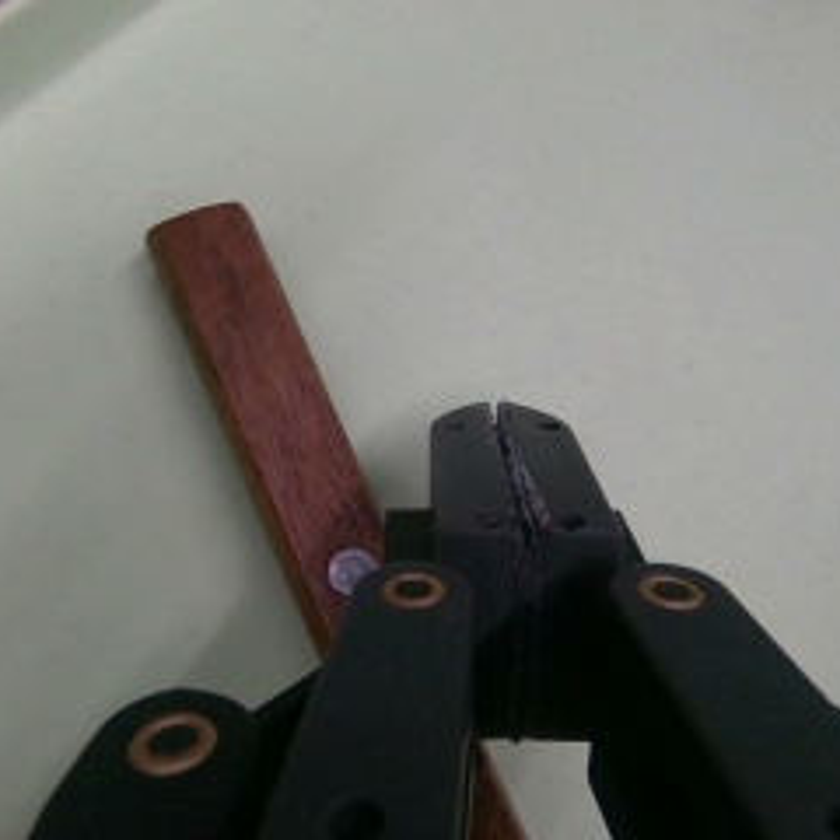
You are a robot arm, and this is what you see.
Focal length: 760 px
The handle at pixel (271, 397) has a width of 1.4 cm.
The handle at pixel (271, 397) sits 10.9 cm from the camera.
